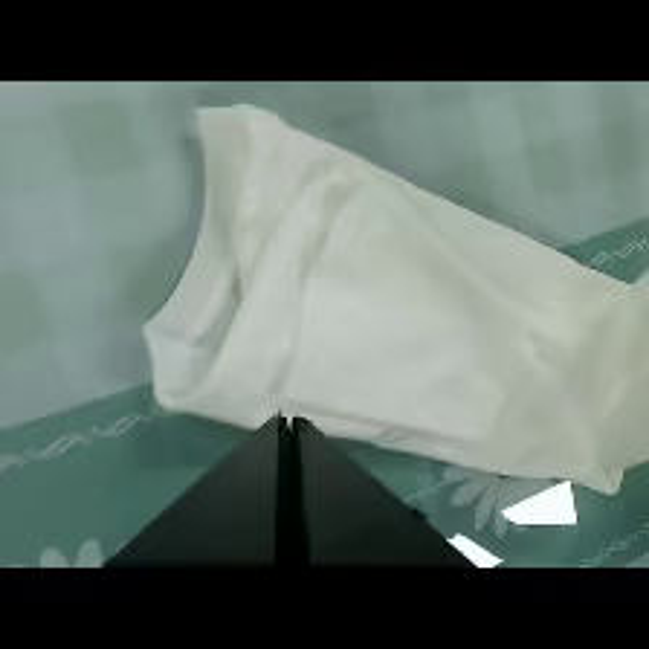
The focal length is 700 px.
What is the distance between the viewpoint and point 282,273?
16.56 inches

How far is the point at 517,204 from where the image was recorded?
49.8 cm

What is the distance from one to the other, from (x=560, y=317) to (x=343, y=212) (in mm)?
186

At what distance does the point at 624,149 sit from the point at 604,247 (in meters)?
0.077

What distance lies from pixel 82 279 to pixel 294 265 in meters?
0.125

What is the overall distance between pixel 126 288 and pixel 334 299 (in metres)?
0.128

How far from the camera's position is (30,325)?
14.18 inches

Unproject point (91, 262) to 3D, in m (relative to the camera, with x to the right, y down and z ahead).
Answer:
(-0.113, -0.039, 0.372)

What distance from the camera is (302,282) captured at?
0.427 meters

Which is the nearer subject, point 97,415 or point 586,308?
point 97,415

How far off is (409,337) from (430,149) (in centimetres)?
12.7

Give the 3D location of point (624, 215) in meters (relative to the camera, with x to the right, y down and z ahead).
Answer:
(0.249, -0.093, 0.539)

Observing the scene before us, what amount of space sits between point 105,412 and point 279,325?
0.113m

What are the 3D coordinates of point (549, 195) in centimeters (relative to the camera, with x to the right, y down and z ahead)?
(18.1, -10.3, 50.9)

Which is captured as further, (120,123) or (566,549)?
(566,549)

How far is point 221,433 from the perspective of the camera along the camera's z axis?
0.407 meters

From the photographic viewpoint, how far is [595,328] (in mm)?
513

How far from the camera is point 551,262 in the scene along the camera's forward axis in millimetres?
495

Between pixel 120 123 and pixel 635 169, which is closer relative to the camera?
pixel 120 123

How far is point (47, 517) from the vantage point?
36.6cm

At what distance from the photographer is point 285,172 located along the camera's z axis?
1.371 feet
